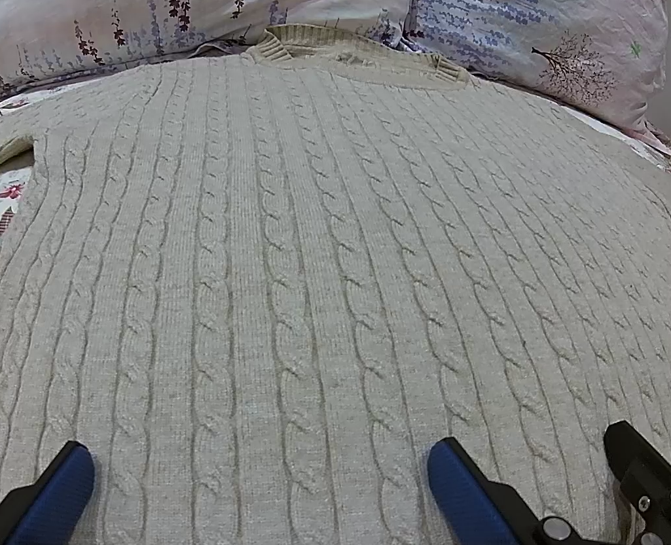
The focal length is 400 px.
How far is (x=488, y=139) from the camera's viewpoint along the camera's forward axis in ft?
0.892

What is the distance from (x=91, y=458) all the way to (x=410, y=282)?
0.411 feet

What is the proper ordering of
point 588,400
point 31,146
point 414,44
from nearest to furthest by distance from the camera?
point 588,400
point 31,146
point 414,44

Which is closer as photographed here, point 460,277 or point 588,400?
point 588,400

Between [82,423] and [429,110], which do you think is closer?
[82,423]

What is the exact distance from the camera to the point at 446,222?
0.612 ft

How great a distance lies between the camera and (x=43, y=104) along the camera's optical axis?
0.269 m

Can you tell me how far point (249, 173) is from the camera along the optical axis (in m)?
0.193

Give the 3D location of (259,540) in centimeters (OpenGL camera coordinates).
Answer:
(-1.7, -6.6, -8.2)

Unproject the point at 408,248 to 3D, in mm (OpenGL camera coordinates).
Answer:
(31, 10, -167)

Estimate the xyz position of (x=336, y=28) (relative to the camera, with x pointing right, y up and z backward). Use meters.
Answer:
(0.013, 0.246, -0.350)

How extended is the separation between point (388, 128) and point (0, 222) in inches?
9.46

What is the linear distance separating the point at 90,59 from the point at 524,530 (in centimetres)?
47.3

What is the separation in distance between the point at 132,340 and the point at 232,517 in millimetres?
66

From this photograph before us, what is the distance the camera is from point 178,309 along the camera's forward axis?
0.129 meters

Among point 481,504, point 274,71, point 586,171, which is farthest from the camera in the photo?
point 274,71

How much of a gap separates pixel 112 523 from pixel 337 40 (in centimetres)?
41.5

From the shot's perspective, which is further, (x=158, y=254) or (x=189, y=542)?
(x=158, y=254)

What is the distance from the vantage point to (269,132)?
0.228 meters

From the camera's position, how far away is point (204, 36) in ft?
1.111

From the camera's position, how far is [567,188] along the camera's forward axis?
9.68 inches

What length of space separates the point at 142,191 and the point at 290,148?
0.084m

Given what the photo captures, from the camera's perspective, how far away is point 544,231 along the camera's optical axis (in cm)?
19.8
